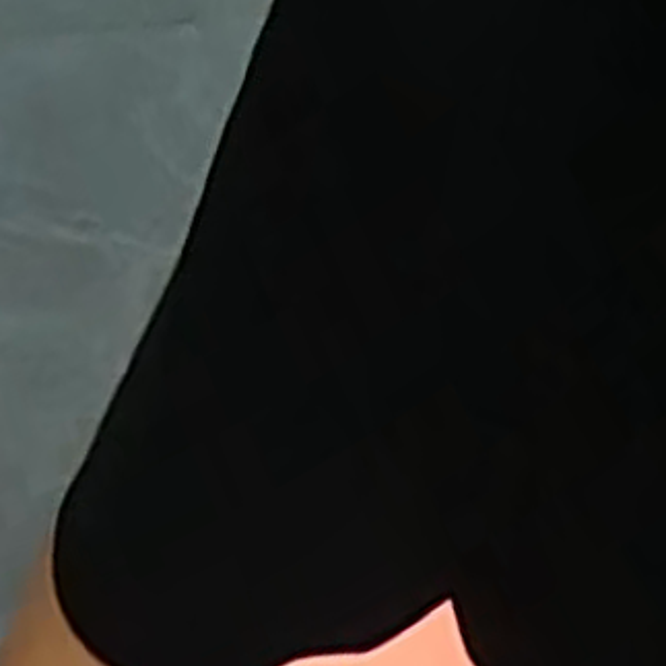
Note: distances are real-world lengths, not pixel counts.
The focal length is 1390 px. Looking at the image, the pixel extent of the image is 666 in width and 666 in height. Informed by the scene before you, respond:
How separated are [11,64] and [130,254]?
10.9cm

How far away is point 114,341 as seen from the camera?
0.612 metres

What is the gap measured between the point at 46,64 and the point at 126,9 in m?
0.038

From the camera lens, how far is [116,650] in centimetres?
38.8

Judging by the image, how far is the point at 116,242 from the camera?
22.84 inches

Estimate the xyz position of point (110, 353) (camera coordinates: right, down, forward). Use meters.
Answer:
(-0.099, 0.009, 0.615)

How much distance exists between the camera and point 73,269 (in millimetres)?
577

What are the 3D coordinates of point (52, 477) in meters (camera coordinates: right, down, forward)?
(-0.130, 0.067, 0.640)

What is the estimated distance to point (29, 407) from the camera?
605 millimetres

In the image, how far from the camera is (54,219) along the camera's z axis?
0.560 meters

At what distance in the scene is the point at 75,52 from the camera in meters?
0.525

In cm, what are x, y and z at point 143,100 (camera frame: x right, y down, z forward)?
(-7.7, -9.4, 55.3)

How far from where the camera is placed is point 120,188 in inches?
22.38

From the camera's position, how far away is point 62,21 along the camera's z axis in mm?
514
